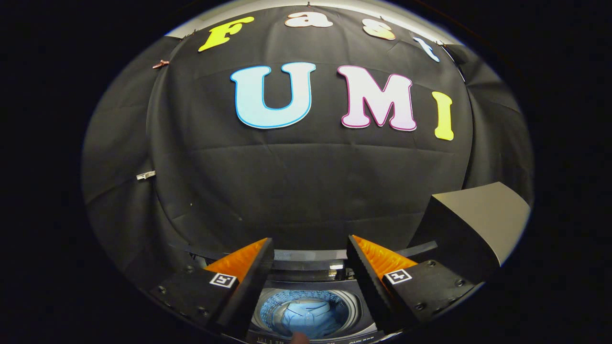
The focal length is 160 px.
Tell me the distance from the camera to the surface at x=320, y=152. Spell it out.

twenty-three inches

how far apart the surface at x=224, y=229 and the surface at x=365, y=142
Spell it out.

thirty-two inches

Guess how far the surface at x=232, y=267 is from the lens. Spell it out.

three inches

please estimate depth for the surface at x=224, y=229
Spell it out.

twenty-seven inches

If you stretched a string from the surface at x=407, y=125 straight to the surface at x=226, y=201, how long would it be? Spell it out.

thirty-five inches

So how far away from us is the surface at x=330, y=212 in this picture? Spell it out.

twenty-six inches

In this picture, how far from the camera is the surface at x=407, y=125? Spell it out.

twenty-two inches

